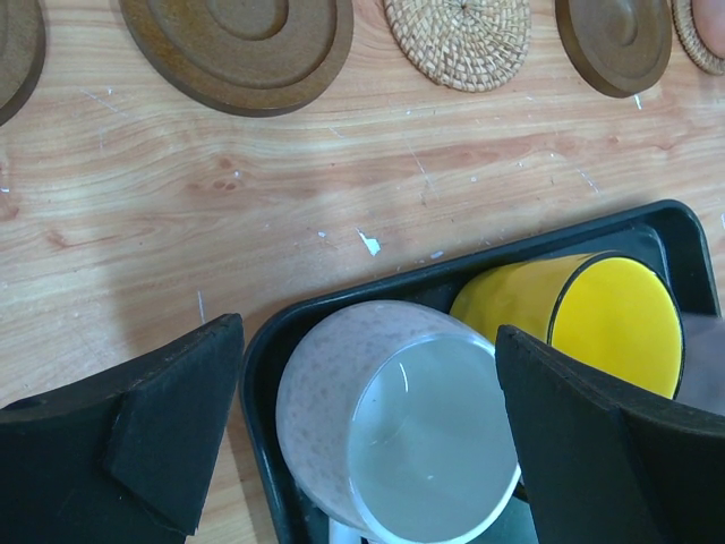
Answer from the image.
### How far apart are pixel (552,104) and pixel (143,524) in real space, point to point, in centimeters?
31.8

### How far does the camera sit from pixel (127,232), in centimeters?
19.4

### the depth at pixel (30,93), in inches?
7.1

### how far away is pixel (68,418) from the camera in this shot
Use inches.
2.6

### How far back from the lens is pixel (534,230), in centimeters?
28.8

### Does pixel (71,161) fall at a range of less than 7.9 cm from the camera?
no

